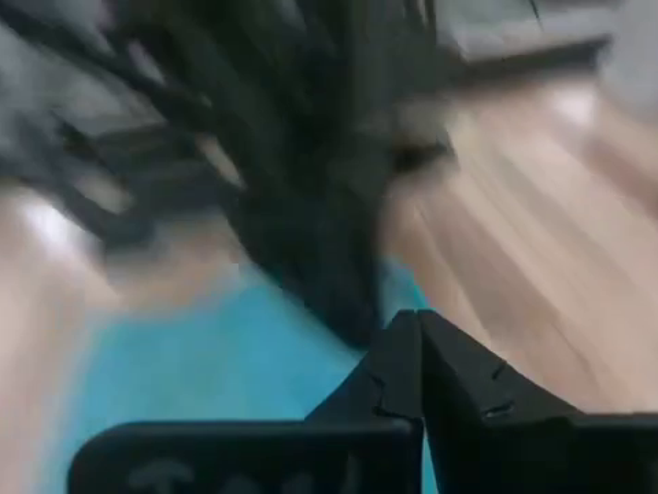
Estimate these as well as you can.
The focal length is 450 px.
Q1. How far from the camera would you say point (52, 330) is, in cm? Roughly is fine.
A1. 25 centimetres.

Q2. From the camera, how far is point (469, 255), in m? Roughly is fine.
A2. 0.24 metres.

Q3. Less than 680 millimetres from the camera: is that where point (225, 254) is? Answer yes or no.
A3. Yes.

